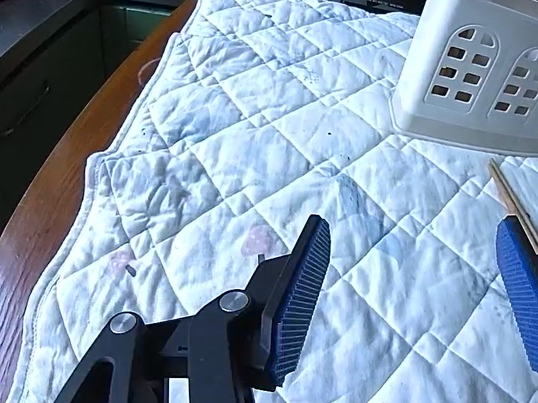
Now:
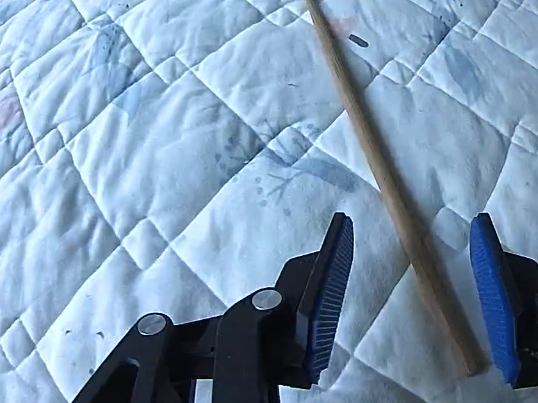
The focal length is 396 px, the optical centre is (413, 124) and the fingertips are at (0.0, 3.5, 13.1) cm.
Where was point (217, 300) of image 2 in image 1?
[487, 378]
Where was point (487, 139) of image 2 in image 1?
out of view
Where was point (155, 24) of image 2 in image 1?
[387, 185]
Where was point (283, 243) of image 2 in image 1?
[519, 346]
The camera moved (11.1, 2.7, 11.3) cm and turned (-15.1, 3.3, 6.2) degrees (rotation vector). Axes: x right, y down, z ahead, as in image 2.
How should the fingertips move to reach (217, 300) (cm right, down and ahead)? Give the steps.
In image 1: (487, 378)
Lens distortion: too large to triangulate
Estimated depth: about 11.4 cm
Right of the camera: about -6.7 cm
Down from the camera: about 6.0 cm
From the fingertips = (right, down, depth) - fingertips = (-6.7, 6.0, 11.4) - (0.0, 3.5, 13.1) = (-6.7, 2.5, -1.7) cm
Would the fingertips close on that exact spot? no
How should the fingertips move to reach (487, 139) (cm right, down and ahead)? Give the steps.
In image 1: out of view, so can't triangulate
Estimated depth: about 20.1 cm
Right of the camera = (x - centre x) * depth / focal length = (487 - 413) * 20.1 / 396 = 3.8 cm
Down from the camera = (y - centre y) * depth / focal length = (139 - 124) * 20.1 / 396 = 0.8 cm
From the fingertips = (right, down, depth) - fingertips = (3.8, 0.8, 20.1) - (0.0, 3.5, 13.1) = (3.8, -2.7, 7.0) cm
Would the fingertips close on that exact spot? no
